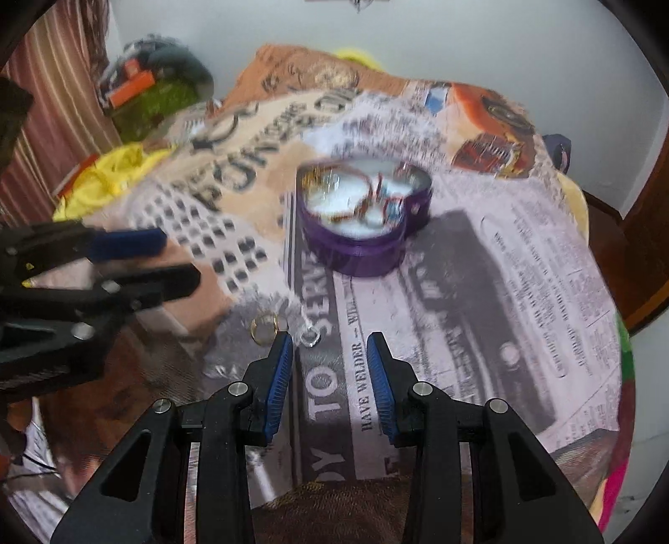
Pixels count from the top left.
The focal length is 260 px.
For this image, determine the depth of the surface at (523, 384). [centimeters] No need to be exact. Roughly 10 centimeters from the viewpoint.
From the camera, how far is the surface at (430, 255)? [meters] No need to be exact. It's 0.16 meters away.
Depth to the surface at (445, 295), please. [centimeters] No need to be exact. Its depth is about 14 centimeters.
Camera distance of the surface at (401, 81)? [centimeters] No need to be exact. About 53 centimeters from the camera.
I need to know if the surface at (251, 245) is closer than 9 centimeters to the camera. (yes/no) no
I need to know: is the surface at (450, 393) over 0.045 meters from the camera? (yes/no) yes
